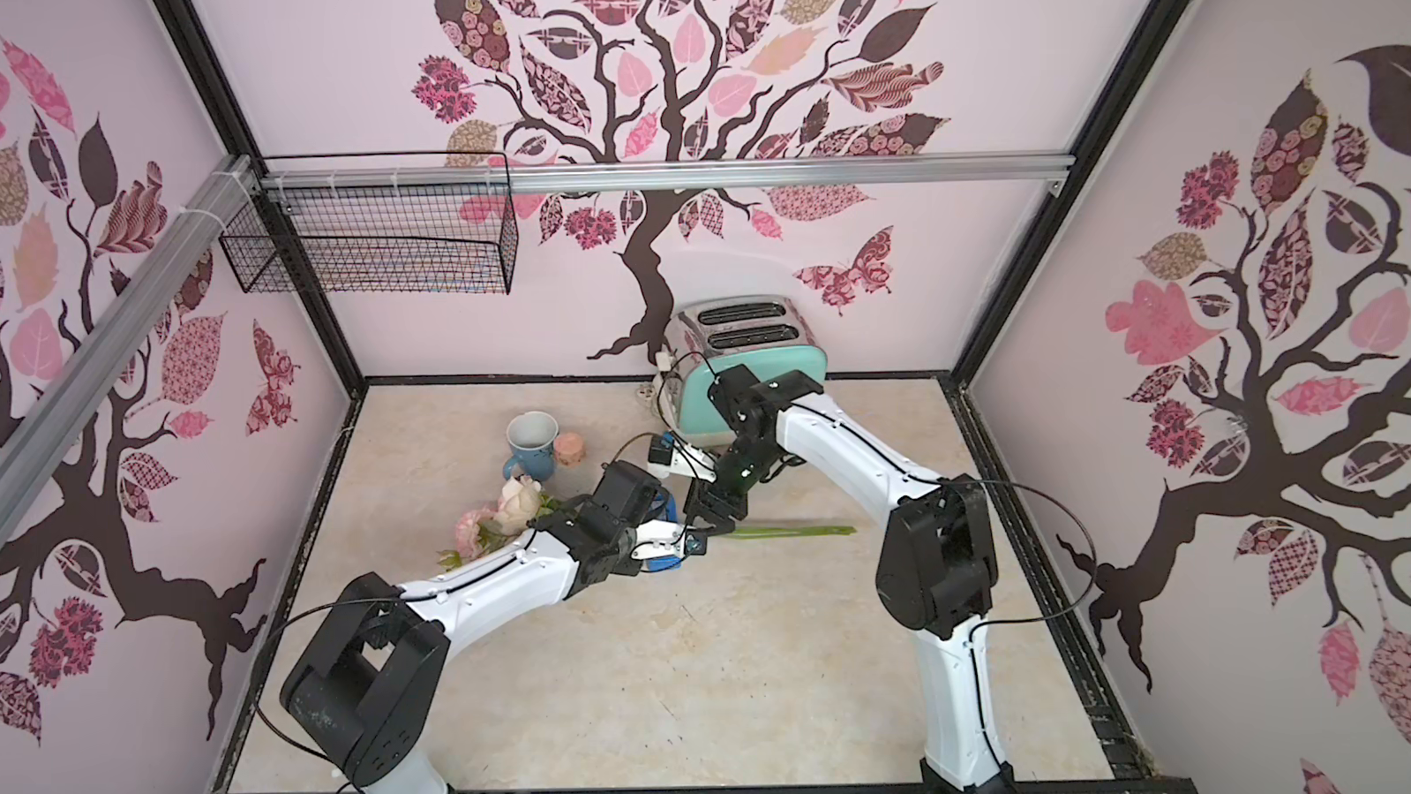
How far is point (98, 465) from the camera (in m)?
0.676
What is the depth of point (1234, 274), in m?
0.718
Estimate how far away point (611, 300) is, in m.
1.140
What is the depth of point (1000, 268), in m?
1.114
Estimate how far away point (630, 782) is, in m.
0.788
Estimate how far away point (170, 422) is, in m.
0.784
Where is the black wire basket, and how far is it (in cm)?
(348, 235), 122.7 cm
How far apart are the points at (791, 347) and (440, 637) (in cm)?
74.6
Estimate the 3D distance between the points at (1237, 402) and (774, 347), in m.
0.556
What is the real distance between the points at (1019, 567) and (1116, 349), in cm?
34.4
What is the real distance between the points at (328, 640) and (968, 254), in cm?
112.1
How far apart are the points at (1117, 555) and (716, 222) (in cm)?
75.7
